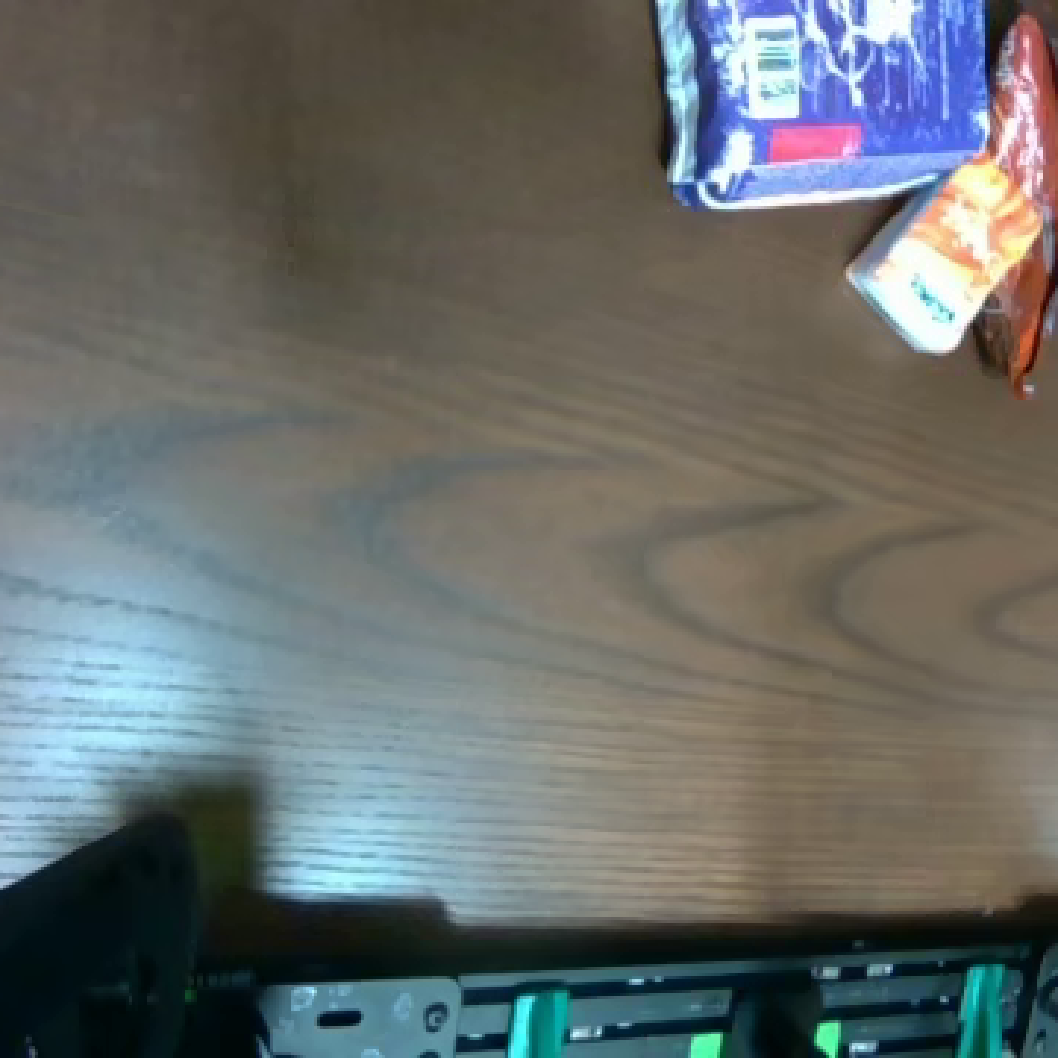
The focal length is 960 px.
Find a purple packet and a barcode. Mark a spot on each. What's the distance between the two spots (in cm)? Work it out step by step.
Purple packet: pixel (830, 89), depth: about 34.7 cm
Barcode: pixel (765, 107), depth: about 33.9 cm
Gap in the image plane: about 2.7 cm
Depth gap = 34.7 - 33.9 = 0.8 cm
Total distance = sqrt(gap in the image plane^2 + depth gap^2) = sqrt(2.7^2 + 0.8^2) = 2.8 cm
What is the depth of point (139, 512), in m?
0.32
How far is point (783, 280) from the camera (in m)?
0.41
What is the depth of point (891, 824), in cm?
47.5
